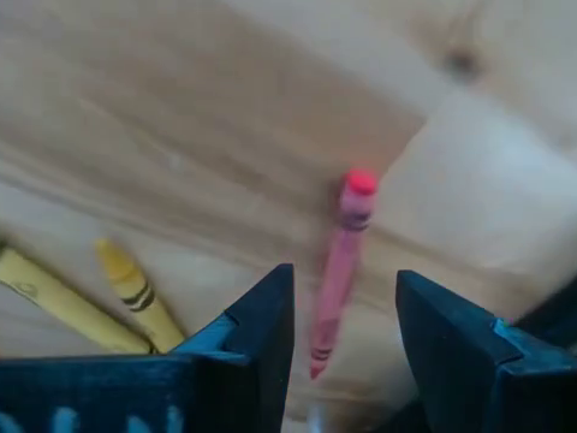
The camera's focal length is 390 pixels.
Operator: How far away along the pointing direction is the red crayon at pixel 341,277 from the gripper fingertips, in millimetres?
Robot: 9 mm
